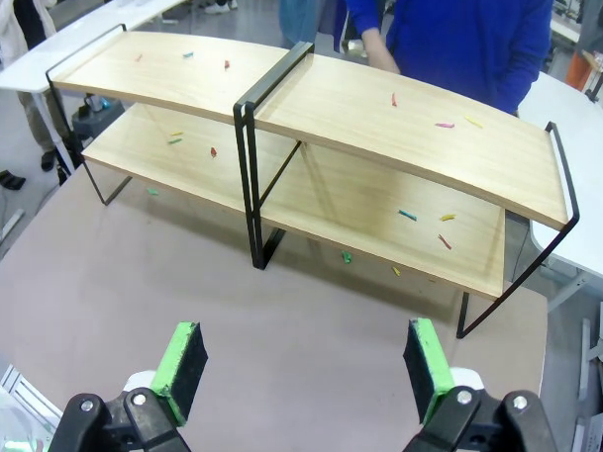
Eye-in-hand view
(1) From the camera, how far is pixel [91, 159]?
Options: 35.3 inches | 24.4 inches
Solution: 24.4 inches
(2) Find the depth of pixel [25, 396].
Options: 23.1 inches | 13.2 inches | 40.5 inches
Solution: 23.1 inches
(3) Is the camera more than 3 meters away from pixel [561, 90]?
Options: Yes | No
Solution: No
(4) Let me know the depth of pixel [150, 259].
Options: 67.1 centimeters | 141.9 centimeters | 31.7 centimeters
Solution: 67.1 centimeters
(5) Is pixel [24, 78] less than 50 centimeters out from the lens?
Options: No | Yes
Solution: No
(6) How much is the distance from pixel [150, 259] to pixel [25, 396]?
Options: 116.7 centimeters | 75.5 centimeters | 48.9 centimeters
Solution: 48.9 centimeters
